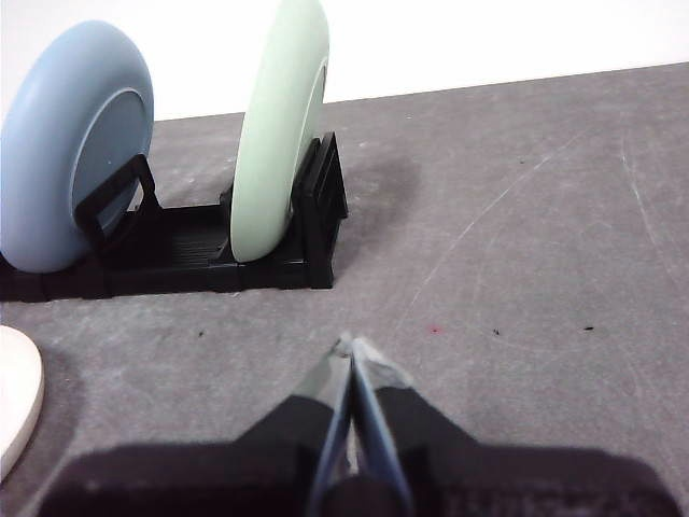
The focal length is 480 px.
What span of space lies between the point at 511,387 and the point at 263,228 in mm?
174

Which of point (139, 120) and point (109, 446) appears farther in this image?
point (139, 120)

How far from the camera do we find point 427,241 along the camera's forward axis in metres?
0.392

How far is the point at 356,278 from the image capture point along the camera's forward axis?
1.195 ft

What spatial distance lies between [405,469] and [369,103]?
2.276 ft

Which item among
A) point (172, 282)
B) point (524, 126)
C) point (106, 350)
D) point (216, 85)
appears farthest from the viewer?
point (216, 85)

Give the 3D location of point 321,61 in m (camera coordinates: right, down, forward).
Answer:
(-0.021, -0.126, 0.314)

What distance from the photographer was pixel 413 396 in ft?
0.318

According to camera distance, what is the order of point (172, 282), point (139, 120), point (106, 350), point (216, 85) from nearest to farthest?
point (106, 350) < point (172, 282) < point (139, 120) < point (216, 85)

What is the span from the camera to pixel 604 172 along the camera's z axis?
44.2 centimetres

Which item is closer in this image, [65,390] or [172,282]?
[65,390]

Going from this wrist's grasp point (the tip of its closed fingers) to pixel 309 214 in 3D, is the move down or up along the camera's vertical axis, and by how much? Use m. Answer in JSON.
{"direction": "up", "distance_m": 0.055}

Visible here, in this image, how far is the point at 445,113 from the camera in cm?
63.6

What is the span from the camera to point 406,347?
0.975 feet

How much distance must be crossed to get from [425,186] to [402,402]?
397mm

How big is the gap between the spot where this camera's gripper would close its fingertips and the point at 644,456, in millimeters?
170

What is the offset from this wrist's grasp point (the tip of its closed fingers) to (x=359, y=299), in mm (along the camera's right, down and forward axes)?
(4, 4, 209)

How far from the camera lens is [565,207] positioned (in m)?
0.403

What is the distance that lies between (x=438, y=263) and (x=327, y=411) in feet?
0.935

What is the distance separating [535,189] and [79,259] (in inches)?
15.26

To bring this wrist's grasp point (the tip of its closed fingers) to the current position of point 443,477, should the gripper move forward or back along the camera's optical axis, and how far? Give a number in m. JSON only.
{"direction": "back", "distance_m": 0.080}

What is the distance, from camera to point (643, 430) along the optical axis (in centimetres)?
23.0

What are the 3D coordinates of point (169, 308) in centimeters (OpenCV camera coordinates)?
(-13.8, 3.9, 36.7)

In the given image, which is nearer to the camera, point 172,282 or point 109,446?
point 109,446

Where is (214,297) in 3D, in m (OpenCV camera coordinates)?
(-0.105, 0.031, 0.370)

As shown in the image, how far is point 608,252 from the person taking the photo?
0.345 meters

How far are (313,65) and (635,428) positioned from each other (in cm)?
26.2
